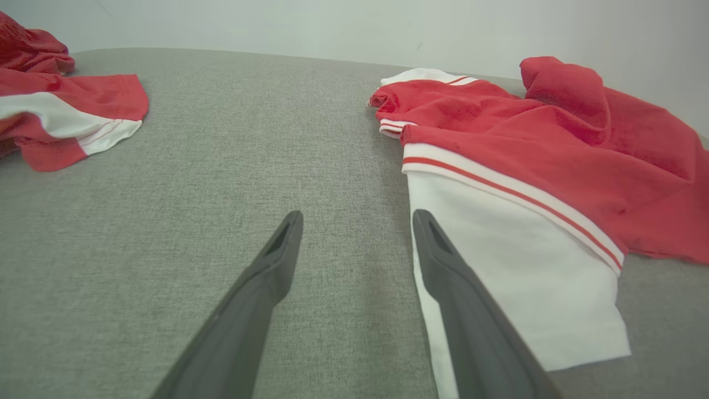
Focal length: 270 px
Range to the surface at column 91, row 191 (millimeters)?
Roughly 158mm from the viewpoint.
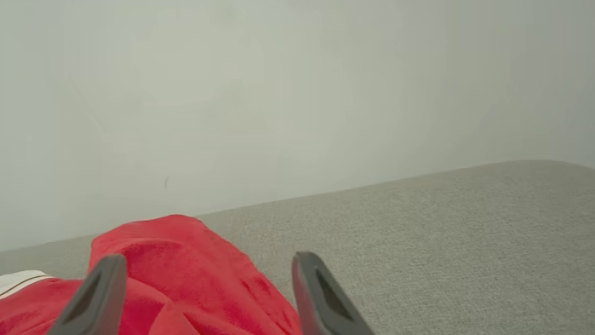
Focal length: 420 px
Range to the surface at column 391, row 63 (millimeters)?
Roughly 609mm from the viewpoint.
